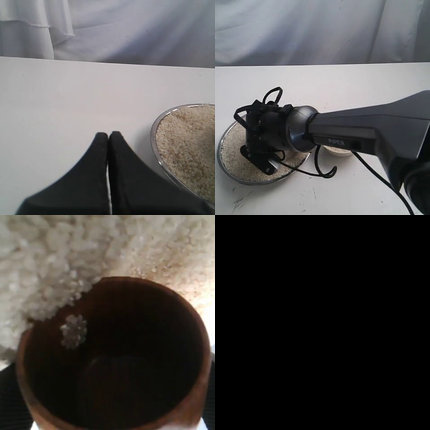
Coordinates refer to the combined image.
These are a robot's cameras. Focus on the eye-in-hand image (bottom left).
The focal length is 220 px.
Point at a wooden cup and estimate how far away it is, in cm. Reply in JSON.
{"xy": [119, 358], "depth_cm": 13.6}
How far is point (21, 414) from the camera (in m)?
0.091
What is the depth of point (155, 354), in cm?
12.7
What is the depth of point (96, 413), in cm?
12.0
